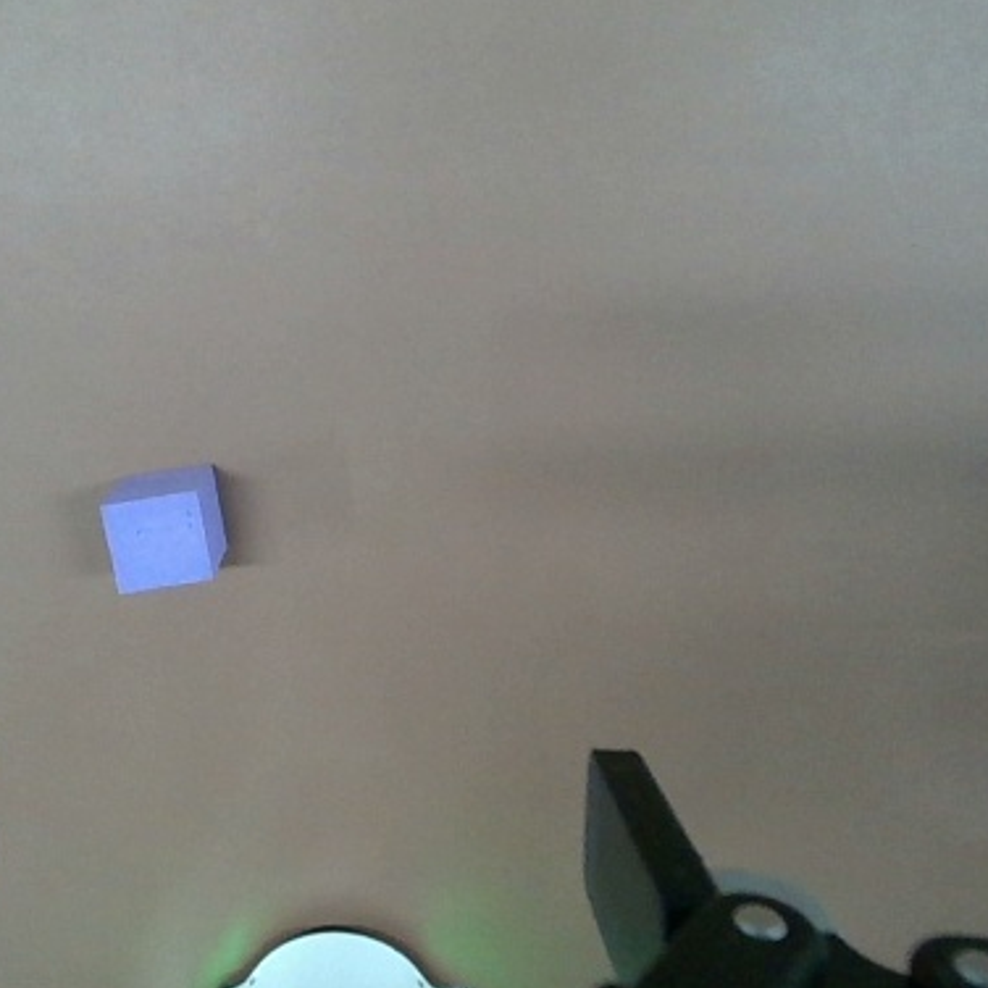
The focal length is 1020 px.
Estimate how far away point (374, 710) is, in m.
0.713
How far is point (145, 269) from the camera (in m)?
0.646
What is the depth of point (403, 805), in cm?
72.9
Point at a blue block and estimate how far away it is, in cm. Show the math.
Position in the image: (161, 516)
Endpoints: (110, 538), (221, 519)
Size in pixels = sqrt((221 - 110)**2 + (538 - 519)**2) = 113 px
Actual size ~ 6.9 cm
Distance from the camera = focal length * actual size / size in pixels = 1020 * 6.9 / 113 = 62.3 cm
